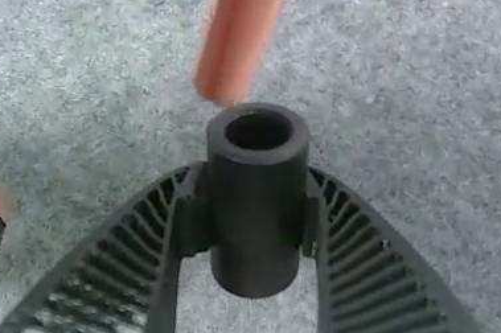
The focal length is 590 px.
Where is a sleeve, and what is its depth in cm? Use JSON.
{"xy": [257, 192], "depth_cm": 10.8}
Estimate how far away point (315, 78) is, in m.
0.256
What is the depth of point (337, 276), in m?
0.096
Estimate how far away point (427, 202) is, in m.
0.228
